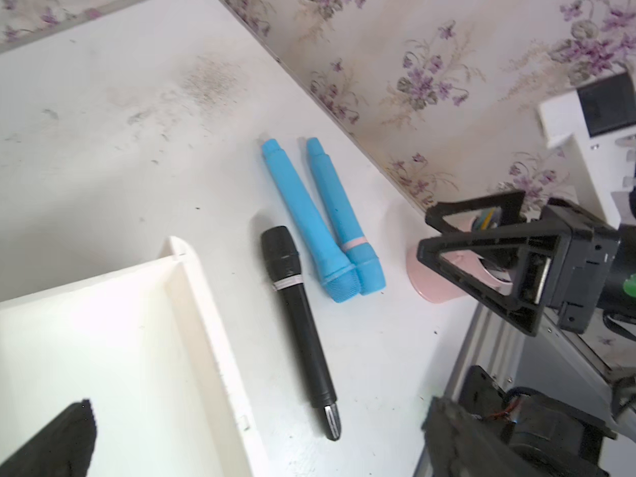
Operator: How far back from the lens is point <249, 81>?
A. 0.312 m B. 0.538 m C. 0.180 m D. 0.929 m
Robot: B. 0.538 m
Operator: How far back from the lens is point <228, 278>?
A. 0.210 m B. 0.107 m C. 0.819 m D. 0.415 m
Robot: D. 0.415 m
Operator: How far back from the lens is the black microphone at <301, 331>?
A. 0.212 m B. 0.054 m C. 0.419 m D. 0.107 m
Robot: C. 0.419 m
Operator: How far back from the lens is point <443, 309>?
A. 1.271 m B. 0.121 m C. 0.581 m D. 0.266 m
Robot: C. 0.581 m
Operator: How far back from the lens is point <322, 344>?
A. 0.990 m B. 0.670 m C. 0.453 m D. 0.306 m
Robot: C. 0.453 m
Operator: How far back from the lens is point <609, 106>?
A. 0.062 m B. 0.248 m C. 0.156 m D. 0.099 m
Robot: B. 0.248 m
